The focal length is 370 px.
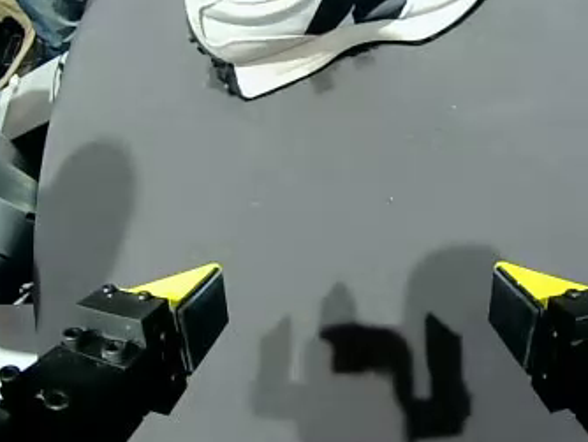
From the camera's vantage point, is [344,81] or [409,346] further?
[344,81]

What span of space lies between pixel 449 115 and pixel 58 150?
1.288 ft

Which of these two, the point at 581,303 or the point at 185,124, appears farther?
the point at 185,124

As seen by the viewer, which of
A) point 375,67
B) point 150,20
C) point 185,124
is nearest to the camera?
point 375,67

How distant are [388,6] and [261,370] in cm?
28.2

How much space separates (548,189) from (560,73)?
0.111 metres

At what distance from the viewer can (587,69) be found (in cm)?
22.9

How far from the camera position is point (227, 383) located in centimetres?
24.4

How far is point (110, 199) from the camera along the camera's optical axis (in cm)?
31.1

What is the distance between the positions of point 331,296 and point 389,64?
0.189m

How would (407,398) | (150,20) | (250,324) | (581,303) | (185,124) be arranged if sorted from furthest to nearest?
1. (150,20)
2. (185,124)
3. (250,324)
4. (407,398)
5. (581,303)

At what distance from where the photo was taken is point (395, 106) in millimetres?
267

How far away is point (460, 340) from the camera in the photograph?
8.39 inches

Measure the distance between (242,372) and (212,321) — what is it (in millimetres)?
153

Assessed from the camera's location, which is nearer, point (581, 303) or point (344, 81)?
point (581, 303)

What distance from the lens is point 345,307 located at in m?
0.239

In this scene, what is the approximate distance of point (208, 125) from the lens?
12.03 inches

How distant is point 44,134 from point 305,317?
2.575 ft

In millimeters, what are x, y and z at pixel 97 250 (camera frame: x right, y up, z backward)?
(-174, -35, -300)

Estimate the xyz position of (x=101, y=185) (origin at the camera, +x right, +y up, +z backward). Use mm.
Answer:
(-183, 23, -320)

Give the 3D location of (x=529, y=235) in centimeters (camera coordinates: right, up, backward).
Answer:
(15.5, -1.6, -21.7)

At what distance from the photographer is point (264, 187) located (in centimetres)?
27.6

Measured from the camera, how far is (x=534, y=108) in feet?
0.775
